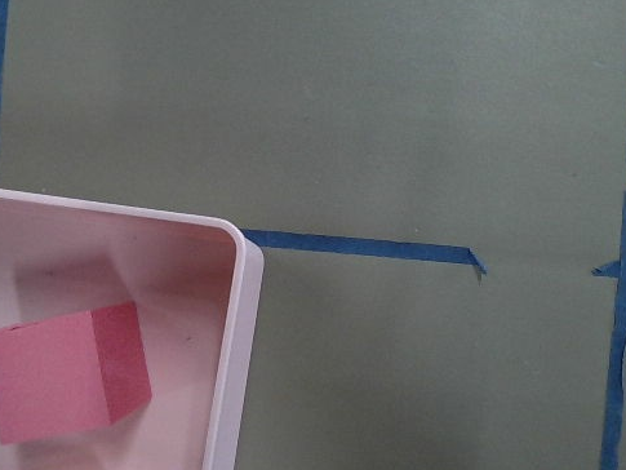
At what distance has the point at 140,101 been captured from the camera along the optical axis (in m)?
0.378

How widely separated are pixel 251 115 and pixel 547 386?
0.788 ft

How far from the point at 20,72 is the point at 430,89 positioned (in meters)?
0.262

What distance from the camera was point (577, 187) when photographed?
349mm

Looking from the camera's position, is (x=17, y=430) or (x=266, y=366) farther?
(x=266, y=366)

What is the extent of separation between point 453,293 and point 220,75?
0.196 m

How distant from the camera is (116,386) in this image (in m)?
0.325

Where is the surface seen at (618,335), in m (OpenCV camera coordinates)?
(0.177, 0.058, 0.344)

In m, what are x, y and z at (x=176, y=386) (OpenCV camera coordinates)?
(-0.085, 0.094, 0.368)

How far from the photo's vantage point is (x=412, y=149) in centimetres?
36.0

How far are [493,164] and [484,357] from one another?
0.374 ft

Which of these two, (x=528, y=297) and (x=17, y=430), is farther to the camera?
(x=528, y=297)

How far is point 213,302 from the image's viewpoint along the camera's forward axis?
36.7 centimetres

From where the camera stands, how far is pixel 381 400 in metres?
0.357

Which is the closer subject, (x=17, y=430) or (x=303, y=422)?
(x=17, y=430)

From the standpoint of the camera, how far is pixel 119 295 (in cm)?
37.3

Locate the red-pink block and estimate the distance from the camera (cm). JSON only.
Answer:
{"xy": [65, 369], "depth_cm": 31.2}

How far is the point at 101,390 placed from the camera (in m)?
0.310
